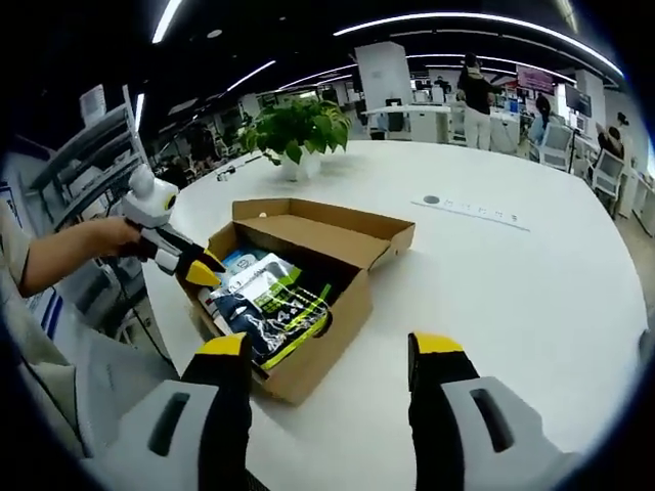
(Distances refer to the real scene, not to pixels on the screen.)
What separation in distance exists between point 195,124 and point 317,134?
629.8 centimetres

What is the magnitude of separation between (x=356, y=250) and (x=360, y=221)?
0.12 metres

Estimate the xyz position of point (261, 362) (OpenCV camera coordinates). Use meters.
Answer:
(-0.064, 0.115, 0.175)

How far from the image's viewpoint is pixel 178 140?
4.37m

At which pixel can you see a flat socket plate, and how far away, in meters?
(471, 210), 0.404 meters

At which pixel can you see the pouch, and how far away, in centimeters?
(271, 307), 23.7 centimeters

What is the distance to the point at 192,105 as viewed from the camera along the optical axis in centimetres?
434.3

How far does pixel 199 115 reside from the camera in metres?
4.59

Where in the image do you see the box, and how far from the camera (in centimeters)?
(338,307), 19.4 centimeters

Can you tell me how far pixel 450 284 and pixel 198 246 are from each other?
39.6 centimetres

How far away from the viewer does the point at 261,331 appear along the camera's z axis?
0.680ft

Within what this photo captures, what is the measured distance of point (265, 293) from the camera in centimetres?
25.9

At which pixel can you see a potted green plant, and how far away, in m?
(292, 128), 0.588 m

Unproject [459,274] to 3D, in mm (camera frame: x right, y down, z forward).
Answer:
(200, 51, 286)

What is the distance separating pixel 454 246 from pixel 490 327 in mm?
168

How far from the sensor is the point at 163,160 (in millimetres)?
4328

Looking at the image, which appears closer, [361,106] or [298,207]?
[298,207]

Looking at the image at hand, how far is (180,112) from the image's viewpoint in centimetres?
423.2

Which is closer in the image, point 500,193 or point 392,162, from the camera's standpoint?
point 500,193

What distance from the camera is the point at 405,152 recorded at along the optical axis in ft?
2.60

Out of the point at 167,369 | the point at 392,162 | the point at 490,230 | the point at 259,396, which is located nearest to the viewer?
the point at 259,396

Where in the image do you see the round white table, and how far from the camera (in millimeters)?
(491, 297), 237 millimeters
